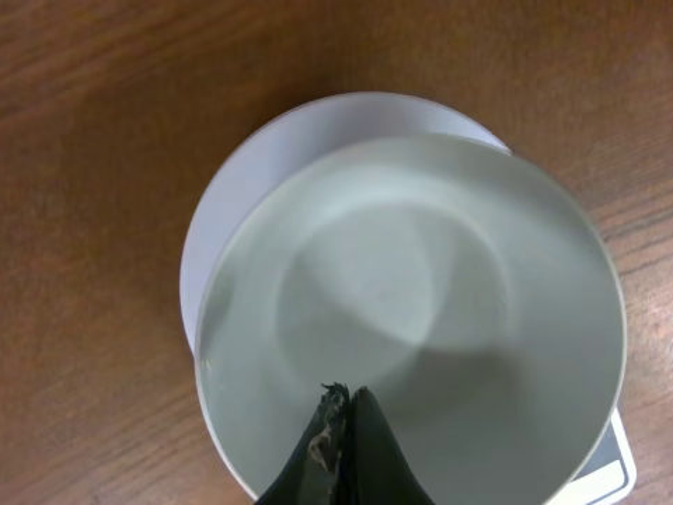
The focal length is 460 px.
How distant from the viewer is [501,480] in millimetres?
141

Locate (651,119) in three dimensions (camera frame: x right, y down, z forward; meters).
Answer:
(0.147, -0.062, 0.205)

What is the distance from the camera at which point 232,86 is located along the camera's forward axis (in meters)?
0.198

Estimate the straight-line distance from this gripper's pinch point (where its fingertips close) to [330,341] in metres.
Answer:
0.074

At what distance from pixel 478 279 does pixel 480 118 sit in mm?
79

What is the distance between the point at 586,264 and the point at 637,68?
0.431 feet

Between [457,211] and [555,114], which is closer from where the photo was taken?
[457,211]

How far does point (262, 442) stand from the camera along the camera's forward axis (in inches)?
5.53

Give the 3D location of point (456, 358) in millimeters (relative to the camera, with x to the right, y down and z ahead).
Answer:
(46, 40, 171)

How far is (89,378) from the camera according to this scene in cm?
20.8

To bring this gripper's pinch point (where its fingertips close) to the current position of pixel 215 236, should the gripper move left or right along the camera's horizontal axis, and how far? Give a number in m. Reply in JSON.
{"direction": "left", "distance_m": 0.047}

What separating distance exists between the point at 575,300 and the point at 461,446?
0.212 ft

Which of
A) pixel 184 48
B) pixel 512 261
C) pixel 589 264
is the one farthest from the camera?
pixel 184 48

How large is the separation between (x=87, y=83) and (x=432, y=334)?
17.6 cm

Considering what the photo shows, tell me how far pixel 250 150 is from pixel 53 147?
97 mm

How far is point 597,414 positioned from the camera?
129 mm

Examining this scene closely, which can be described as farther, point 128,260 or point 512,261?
point 128,260

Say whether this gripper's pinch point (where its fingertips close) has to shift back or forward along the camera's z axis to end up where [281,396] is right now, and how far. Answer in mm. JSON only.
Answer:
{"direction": "forward", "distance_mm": 66}

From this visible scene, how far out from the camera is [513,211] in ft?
0.481

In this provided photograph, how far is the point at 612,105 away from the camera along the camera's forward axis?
0.203 meters

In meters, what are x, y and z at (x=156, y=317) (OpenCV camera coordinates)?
(-0.080, 0.029, 0.207)

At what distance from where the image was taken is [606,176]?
0.206m

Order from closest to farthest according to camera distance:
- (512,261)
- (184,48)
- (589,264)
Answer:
(589,264) < (512,261) < (184,48)

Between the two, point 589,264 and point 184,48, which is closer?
point 589,264

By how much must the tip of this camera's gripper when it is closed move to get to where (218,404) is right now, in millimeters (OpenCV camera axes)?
(-37, 8, 33)

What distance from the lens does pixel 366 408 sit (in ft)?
0.268

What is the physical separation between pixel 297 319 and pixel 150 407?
0.312 ft
